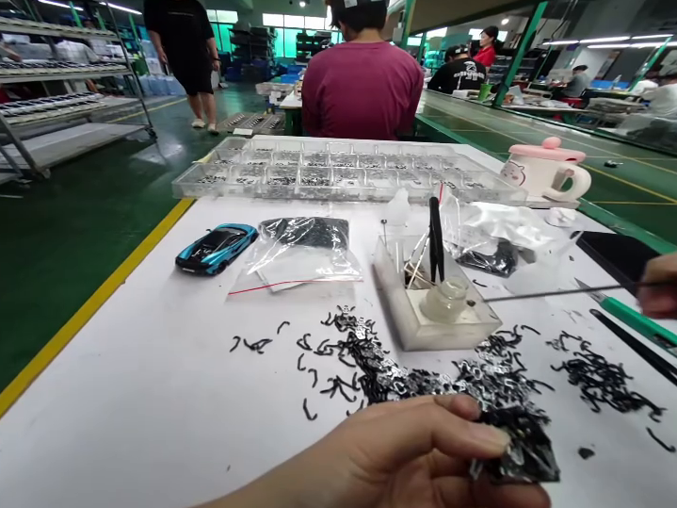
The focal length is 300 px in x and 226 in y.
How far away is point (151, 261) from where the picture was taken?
0.29 m

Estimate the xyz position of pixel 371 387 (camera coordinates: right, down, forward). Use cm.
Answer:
(2.1, 11.4, 21.1)

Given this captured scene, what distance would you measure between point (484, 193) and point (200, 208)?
0.42 metres

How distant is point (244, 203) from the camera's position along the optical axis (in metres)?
0.41

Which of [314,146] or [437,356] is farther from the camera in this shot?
[314,146]

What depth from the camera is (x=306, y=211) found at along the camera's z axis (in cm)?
41.0

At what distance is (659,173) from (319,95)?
0.99 m

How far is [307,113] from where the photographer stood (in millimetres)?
1034

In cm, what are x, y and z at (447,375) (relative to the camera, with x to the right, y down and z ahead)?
(7.5, 11.0, 22.3)

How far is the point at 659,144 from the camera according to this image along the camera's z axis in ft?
3.18

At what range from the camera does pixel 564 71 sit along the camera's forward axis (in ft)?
19.50

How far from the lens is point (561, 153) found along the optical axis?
45.4 centimetres

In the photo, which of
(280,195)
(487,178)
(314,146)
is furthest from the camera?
(314,146)

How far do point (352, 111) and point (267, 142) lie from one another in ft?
1.56

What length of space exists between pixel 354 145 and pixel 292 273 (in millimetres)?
491

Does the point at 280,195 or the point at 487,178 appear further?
the point at 487,178

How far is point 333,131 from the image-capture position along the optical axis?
3.301ft

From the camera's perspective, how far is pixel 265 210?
40.6 cm

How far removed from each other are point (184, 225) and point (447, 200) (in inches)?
12.35

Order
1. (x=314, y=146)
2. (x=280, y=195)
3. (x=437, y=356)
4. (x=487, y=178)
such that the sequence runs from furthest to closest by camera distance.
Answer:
(x=314, y=146)
(x=487, y=178)
(x=280, y=195)
(x=437, y=356)

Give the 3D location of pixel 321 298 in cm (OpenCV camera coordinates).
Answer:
(-1.5, 5.2, 27.5)

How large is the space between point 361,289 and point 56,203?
219.2 centimetres
